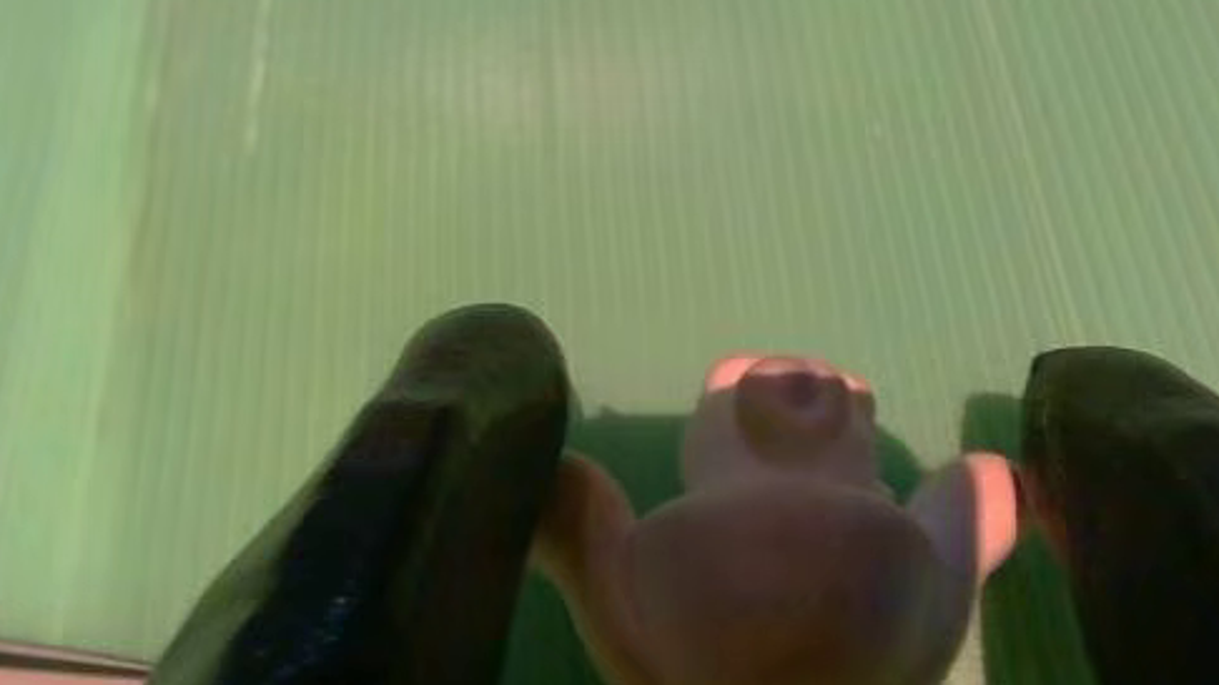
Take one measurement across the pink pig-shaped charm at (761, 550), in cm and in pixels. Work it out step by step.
True span ≈ 4.0 cm
Endpoints: (576, 458), (957, 649)
Span in the image = √((957 - 576)² + (649 - 458)²) = 426 px
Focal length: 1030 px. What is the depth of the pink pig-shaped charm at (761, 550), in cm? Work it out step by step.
Distance from the camera = focal length × true span / span in the image = 1030 × 4.0 / 426 = 9.7 cm
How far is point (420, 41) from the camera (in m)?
0.142
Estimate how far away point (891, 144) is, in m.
0.132
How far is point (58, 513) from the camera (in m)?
0.114
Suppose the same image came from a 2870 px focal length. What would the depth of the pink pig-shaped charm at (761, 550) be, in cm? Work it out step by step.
Distance from the camera = focal length × true span / span in the image = 2870 × 4.0 / 426 = 26.9 cm
